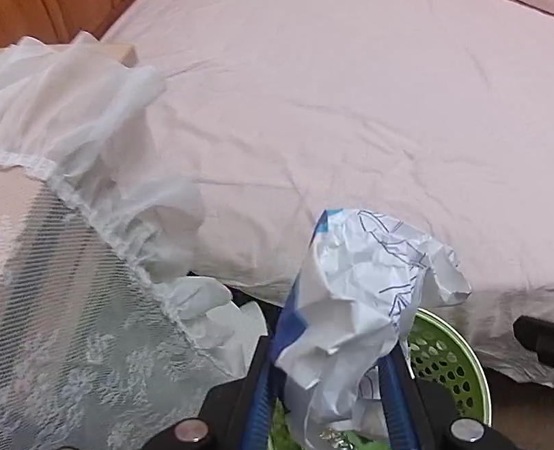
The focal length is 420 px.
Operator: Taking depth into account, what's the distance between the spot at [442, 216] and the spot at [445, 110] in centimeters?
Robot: 22.0cm.
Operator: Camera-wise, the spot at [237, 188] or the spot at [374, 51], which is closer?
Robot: The spot at [237, 188].
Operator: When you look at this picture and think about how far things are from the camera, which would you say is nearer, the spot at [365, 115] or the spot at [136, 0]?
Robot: The spot at [365, 115].
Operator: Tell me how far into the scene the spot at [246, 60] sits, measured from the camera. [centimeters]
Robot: 70.6cm.
